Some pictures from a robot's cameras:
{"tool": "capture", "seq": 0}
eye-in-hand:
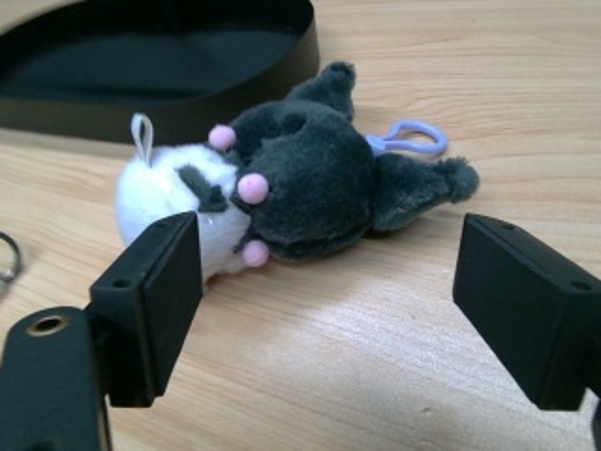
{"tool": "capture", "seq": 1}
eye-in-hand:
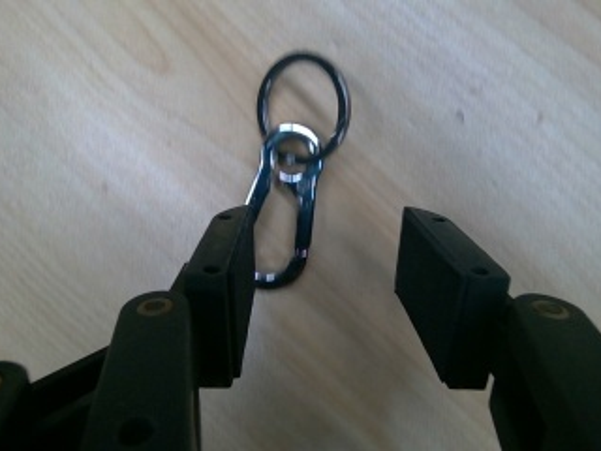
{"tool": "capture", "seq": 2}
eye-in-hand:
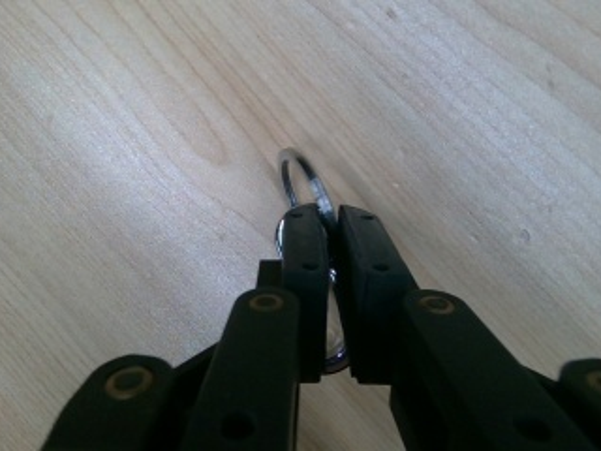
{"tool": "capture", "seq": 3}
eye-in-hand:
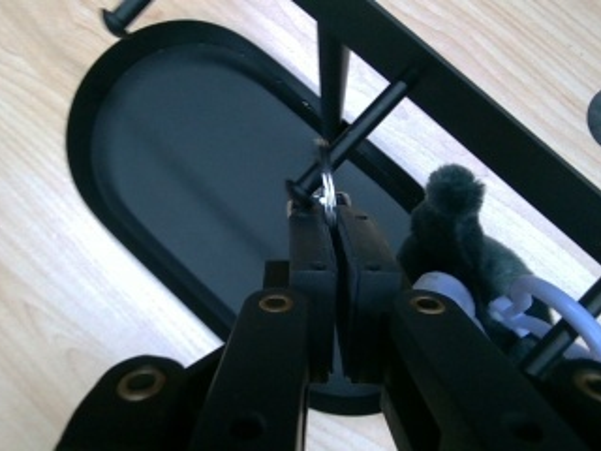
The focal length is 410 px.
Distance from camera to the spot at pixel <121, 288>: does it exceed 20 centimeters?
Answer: yes
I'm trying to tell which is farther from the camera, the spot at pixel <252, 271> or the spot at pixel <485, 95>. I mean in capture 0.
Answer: the spot at pixel <485, 95>
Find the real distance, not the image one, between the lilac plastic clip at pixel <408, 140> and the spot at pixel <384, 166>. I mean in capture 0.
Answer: about 6.4 centimeters
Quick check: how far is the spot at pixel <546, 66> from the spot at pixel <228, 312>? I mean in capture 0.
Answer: about 21.5 centimeters
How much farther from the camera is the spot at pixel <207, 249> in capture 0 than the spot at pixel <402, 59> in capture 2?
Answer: 2.7 centimeters
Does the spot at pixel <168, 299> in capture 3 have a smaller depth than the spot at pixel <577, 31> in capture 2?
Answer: no
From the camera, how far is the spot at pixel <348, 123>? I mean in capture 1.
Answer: about 11.9 centimeters
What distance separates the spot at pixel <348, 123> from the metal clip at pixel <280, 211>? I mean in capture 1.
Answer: about 3.3 centimeters
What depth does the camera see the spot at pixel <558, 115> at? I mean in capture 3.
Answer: about 28.0 centimeters
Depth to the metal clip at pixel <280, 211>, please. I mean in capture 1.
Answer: about 12.3 centimeters
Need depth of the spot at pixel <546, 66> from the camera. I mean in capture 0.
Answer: about 22.7 centimeters
